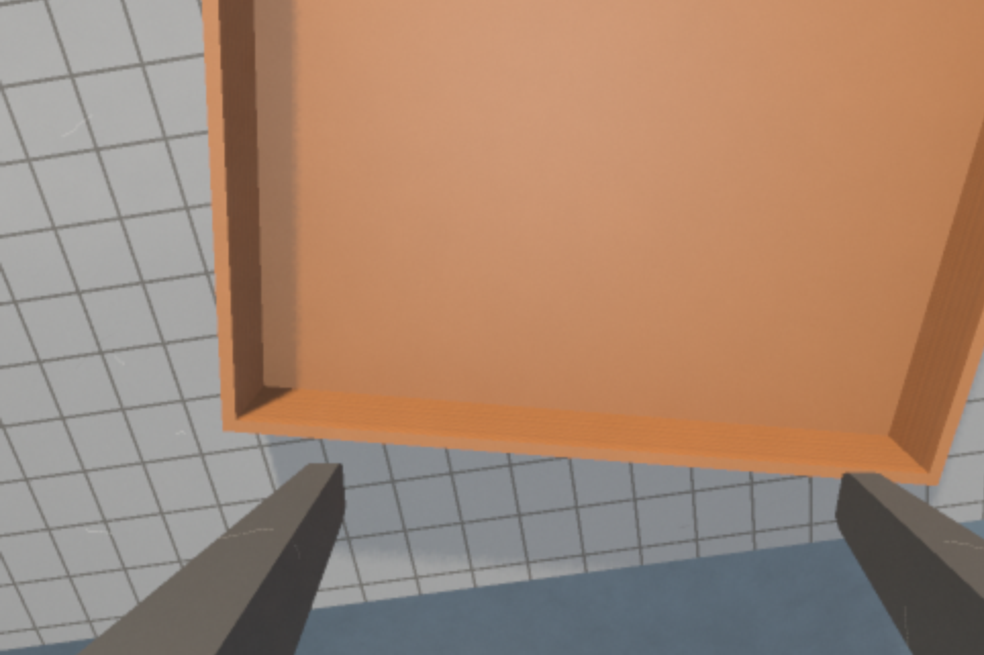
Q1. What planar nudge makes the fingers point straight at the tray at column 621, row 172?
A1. The move is 2.3 cm right and 2.9 cm up.

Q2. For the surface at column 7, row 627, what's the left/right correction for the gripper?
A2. 23.7 cm left.

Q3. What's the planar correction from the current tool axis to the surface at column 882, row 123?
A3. You'd go 11.1 cm right and 4.6 cm up.

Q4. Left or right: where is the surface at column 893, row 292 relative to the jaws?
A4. Right, as far as I can tell.

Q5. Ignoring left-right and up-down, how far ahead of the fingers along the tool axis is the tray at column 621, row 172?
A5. That'd be 14.6 cm.

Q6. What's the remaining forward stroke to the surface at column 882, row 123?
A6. Roughly 14.8 cm ahead of the tips.

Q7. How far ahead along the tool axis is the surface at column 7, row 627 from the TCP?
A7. That'd be 14.4 cm.

